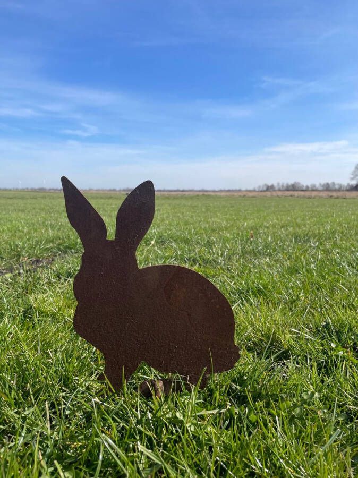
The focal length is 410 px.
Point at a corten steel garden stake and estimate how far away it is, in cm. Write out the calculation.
Pixel: (144, 299)
Endpoints: (61, 178), (205, 383)
Apparent size = sqrt((205 - 61)^2 + (383 - 178)^2) = 251 px
True size: about 36.0 cm
Depth = focal length * true size / apparent size = 410 * 36.0 / 251 = 58.8 cm
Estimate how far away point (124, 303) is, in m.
0.596
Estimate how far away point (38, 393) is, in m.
0.609
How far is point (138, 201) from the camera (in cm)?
58.1
